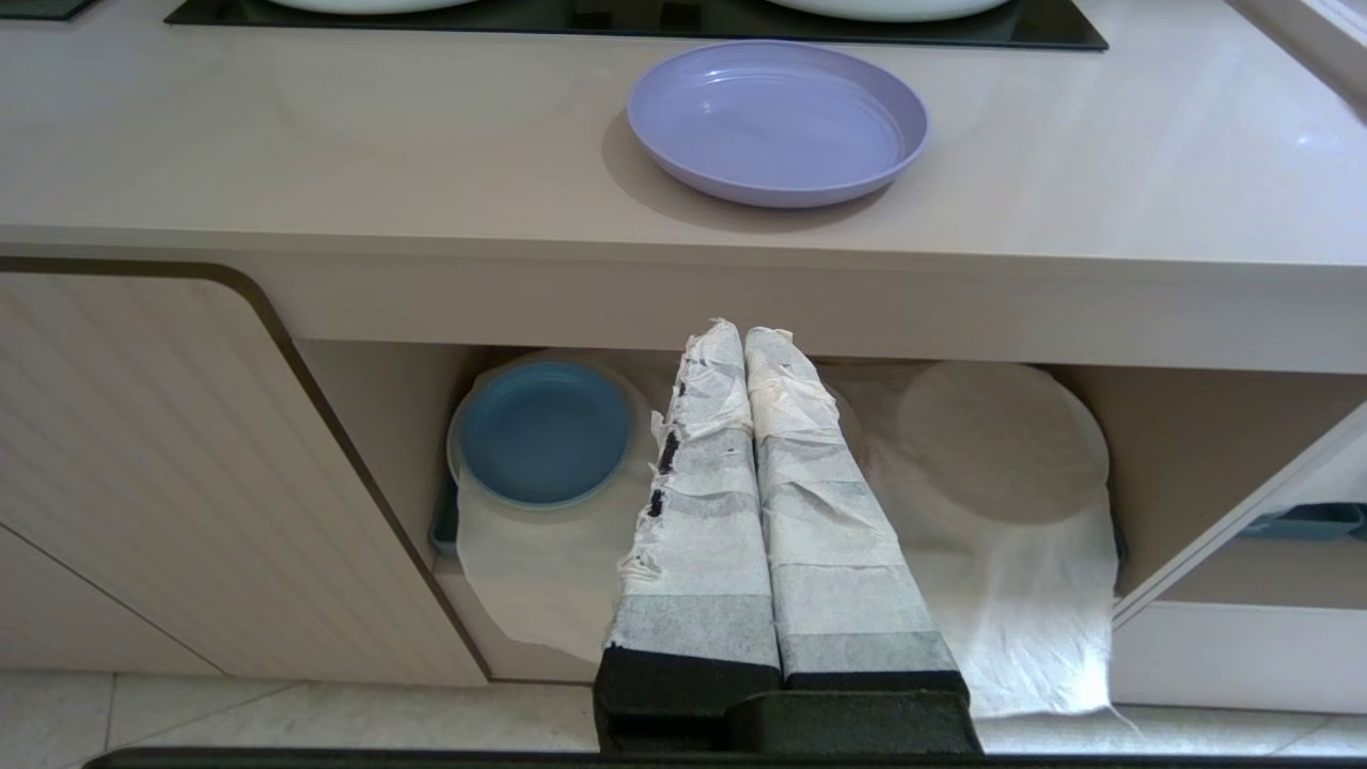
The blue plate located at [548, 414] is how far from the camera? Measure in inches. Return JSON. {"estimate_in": 33.2}
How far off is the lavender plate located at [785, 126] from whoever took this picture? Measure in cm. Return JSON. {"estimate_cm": 48.6}
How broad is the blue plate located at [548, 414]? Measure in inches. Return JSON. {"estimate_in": 7.7}
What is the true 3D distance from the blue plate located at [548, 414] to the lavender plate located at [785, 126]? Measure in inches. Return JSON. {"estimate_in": 18.9}
